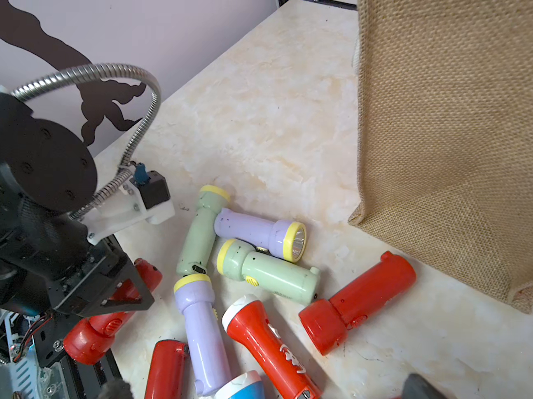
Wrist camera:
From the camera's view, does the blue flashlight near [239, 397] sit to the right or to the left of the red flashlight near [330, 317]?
left
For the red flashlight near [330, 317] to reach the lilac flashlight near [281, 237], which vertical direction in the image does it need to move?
up
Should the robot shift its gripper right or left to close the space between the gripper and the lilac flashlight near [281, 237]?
right
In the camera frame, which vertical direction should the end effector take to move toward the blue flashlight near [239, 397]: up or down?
down
